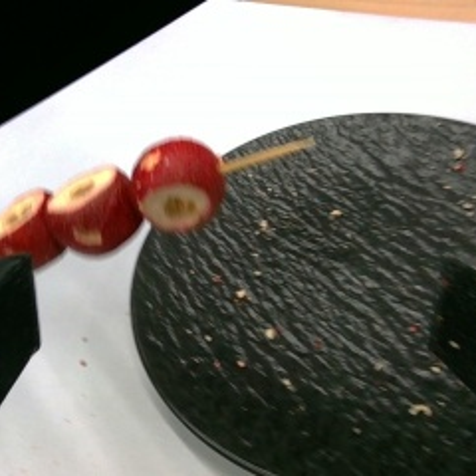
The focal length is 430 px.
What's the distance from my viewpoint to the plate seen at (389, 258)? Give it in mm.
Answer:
About 200 mm from the camera.
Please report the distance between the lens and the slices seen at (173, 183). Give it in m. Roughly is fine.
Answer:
Somewhere near 0.13 m.
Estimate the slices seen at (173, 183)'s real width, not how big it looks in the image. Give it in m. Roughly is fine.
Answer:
About 0.03 m, judging by the image.
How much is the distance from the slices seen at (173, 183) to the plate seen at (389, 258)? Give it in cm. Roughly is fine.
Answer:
Looks like 12 cm.
